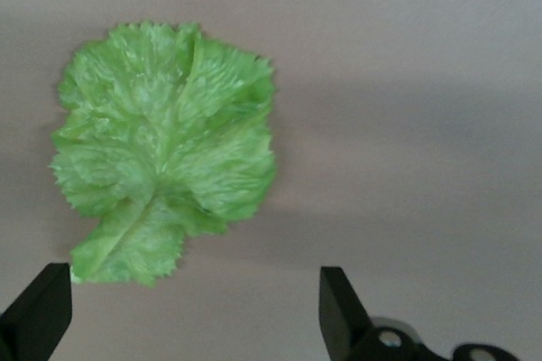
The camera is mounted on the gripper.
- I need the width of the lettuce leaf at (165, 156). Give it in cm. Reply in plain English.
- For the lettuce leaf at (165, 156), the width is 10.7 centimetres.
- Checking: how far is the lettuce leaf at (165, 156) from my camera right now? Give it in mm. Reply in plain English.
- Along the camera's viewing axis, the lettuce leaf at (165, 156) is 228 millimetres out.
